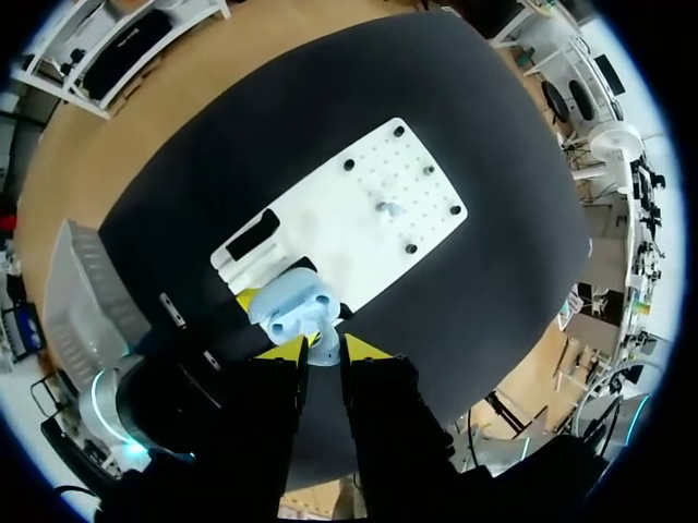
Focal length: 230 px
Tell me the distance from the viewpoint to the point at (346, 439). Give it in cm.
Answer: about 29.1 cm
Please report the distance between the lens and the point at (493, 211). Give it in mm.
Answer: about 278 mm
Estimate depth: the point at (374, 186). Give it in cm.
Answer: about 25.9 cm
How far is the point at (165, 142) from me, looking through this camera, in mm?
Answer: about 241 mm
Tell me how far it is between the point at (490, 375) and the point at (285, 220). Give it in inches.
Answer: about 16.9 in
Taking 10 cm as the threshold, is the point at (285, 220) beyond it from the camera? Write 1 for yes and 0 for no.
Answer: 1
